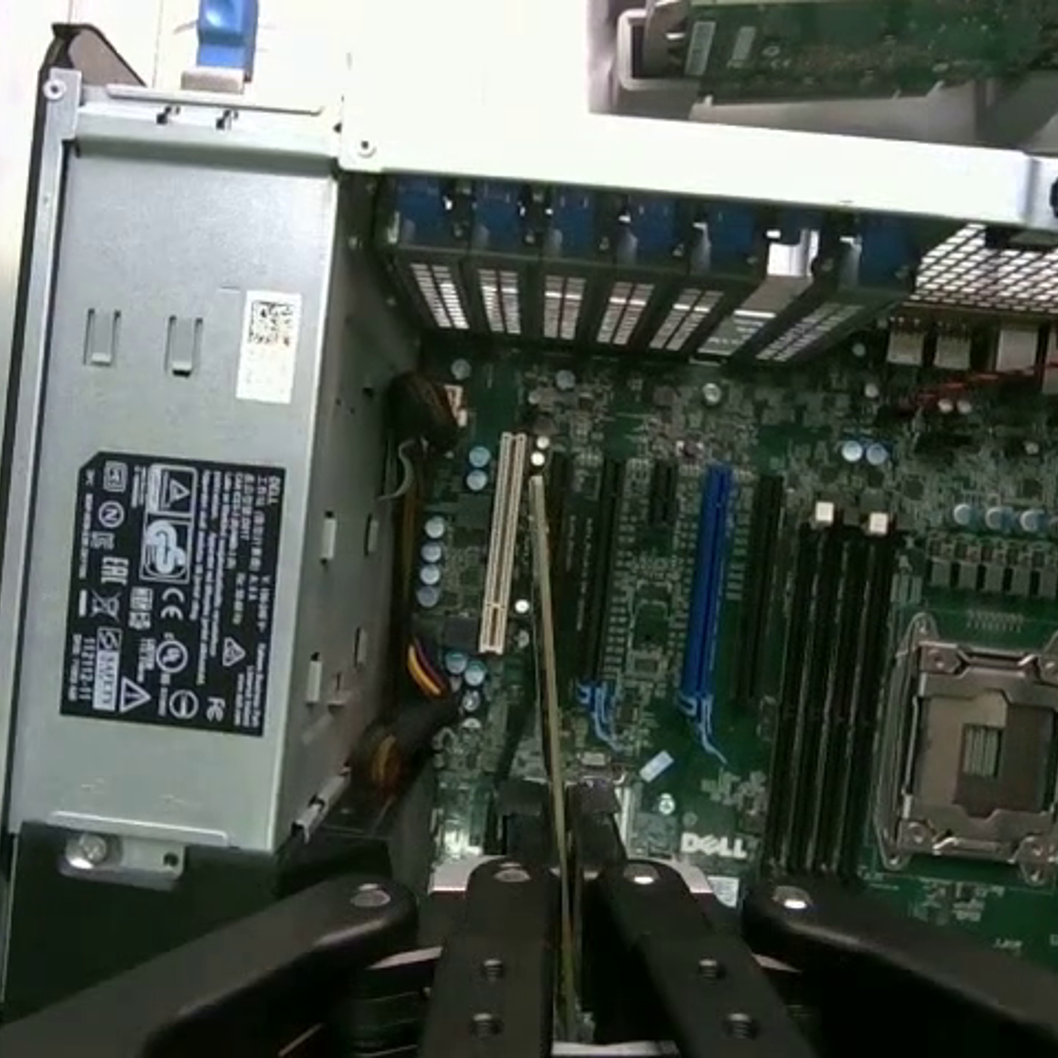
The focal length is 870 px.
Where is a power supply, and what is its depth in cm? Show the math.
Pixel: (175, 596)
Opposite edges: (173, 876), (232, 162)
Size in the image = √((232 - 173)² + (876 - 162)²) = 716 px
True size ≈ 17.2 cm
Depth = focal length × true size / size in the image = 870 × 17.2 / 716 = 20.9 cm
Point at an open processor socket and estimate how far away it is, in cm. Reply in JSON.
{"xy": [979, 750], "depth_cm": 34.3}
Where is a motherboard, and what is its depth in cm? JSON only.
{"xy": [682, 441], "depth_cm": 34.8}
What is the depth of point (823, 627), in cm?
34.4
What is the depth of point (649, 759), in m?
0.35
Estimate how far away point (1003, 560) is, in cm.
34.2
